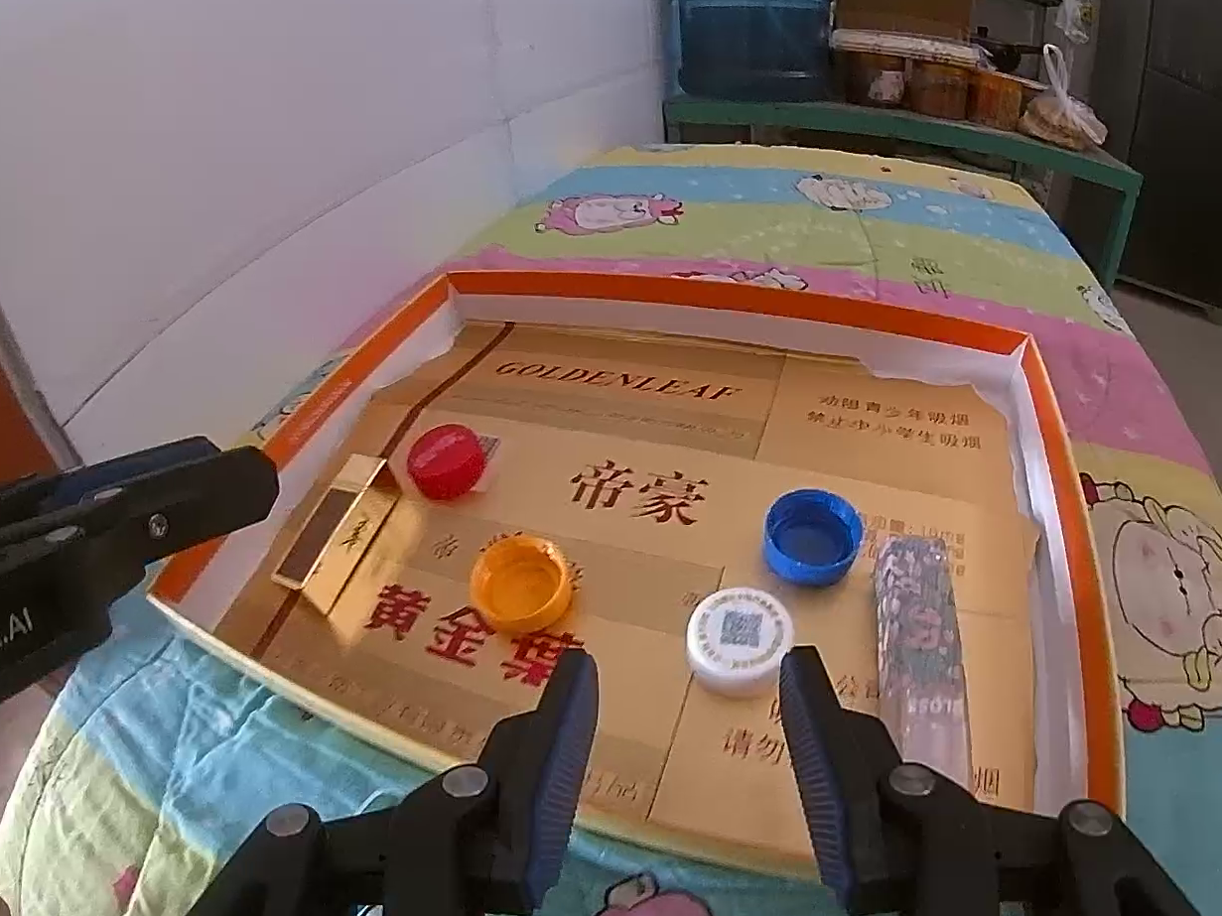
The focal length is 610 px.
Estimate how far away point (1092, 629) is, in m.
0.143
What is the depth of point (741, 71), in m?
0.812
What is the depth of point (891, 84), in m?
0.790
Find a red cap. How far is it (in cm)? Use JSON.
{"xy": [445, 461], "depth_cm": 21.1}
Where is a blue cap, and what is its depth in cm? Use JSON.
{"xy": [812, 536], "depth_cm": 19.2}
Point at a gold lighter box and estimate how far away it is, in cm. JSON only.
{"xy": [336, 536], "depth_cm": 18.6}
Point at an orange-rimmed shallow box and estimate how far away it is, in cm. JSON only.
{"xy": [730, 297], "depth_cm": 27.2}
